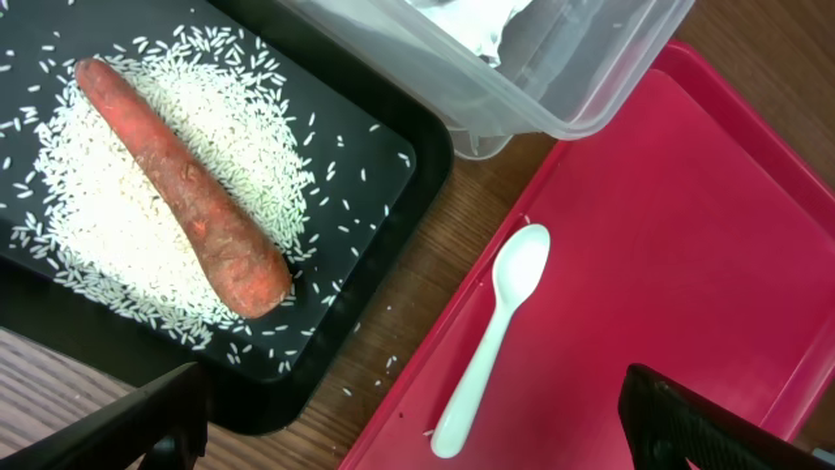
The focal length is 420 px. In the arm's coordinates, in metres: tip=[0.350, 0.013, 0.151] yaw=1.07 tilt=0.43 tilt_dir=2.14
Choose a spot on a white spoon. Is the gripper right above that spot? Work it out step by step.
White spoon: pixel (523, 255)
Going straight down, the gripper lands at: (358, 274)
Gap right in the image ≈ 0.102 m
Gap up in the image ≈ 0.010 m
Image right, in the arm's axes = (cos(yaw), sin(yaw)) = (cos(1.07), sin(1.07)) = (0.480, 0.877)
Image up, in the arm's axes = (-sin(yaw), cos(yaw)) = (-0.877, 0.480)
Move = gap right * image right + gap up * image up = 0.102 * (0.480, 0.877) + 0.010 * (-0.877, 0.480) = (0.040, 0.094) m
Goal = tip + move = (0.350, 0.013) + (0.040, 0.094) = (0.390, 0.107) m
Length of the move = sqrt(0.040^2 + 0.094^2) = 0.102 m
Lined up (within 0.02 m)? 0.102 >= 0.02, so no
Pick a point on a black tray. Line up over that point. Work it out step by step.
Black tray: pixel (258, 396)
Going straight down, the gripper lands at: (358, 274)
Gap right in the image ≈ -0.056 m
Gap up in the image ≈ -0.067 m
Image right, in the arm's axes = (cos(yaw), sin(yaw)) = (cos(1.07), sin(1.07)) = (0.480, 0.877)
Image up, in the arm's axes = (-sin(yaw), cos(yaw)) = (-0.877, 0.480)
Move = gap right * image right + gap up * image up = -0.056 * (0.480, 0.877) + (-0.067) * (-0.877, 0.480) = (0.032, -0.081) m
Goal = tip + move = (0.350, 0.013) + (0.032, -0.081) = (0.382, -0.068) m
Length of the move = sqrt(0.032^2 + (-0.081)^2) = 0.087 m
Lined up already (within 0.02 m)? 0.087 >= 0.02, so no
